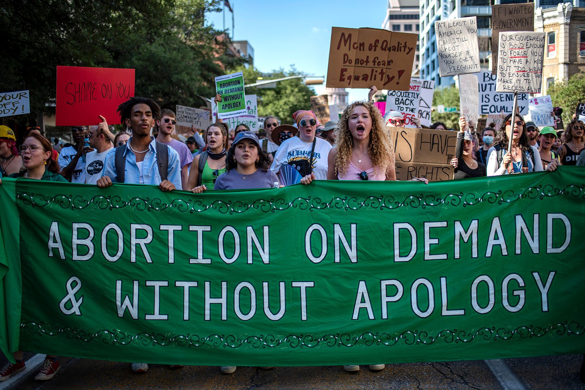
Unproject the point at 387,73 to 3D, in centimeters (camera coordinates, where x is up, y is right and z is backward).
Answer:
(148, 116, -665)

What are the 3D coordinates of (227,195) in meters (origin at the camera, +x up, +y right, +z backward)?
(0.00, -0.49, -4.14)

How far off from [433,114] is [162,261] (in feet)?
169

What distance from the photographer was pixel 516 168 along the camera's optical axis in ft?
19.1

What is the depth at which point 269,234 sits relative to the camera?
4.09 m

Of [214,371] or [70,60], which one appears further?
[70,60]

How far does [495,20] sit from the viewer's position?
28.0ft

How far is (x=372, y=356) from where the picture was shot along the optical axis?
3.91m

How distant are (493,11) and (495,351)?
6.36 metres

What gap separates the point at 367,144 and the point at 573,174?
5.25 ft

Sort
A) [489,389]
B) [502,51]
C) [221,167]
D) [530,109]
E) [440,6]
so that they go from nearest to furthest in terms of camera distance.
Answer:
[489,389]
[221,167]
[502,51]
[530,109]
[440,6]

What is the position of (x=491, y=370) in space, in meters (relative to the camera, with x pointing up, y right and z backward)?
(-1.36, 1.54, -4.20)

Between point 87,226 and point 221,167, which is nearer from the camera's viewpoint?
point 87,226

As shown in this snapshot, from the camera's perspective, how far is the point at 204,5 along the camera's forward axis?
3005 cm

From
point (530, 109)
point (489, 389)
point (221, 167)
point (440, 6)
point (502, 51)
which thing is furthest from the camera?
point (440, 6)

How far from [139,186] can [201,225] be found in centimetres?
57

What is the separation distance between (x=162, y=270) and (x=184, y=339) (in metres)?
0.54

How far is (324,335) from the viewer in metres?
3.94

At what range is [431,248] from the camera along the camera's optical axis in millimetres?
4043

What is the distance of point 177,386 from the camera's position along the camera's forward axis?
4.01 m

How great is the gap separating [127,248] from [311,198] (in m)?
1.43

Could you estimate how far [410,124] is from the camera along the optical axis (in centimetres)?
1014

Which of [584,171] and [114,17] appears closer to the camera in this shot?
[584,171]
